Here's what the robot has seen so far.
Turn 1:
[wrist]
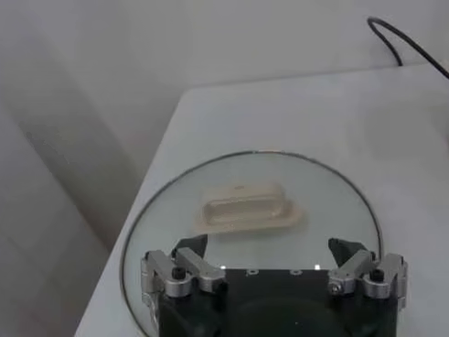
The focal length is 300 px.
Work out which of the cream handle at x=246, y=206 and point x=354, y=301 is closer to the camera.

point x=354, y=301

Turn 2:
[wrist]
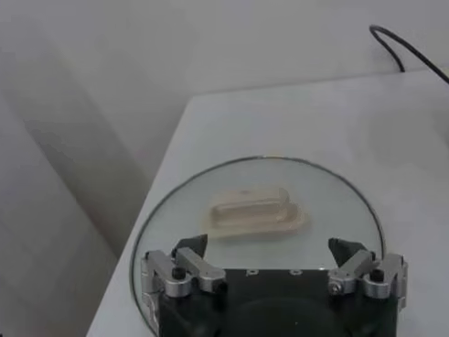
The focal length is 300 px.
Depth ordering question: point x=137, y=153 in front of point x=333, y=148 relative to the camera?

no

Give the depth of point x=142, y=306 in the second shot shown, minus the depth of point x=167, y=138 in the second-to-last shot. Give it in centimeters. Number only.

-22.6

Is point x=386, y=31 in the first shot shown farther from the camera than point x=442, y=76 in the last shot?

yes

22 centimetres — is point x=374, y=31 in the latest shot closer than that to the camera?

no

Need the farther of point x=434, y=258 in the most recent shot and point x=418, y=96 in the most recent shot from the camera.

point x=418, y=96 in the most recent shot

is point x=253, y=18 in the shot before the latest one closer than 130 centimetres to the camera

yes

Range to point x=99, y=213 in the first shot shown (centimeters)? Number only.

96.9

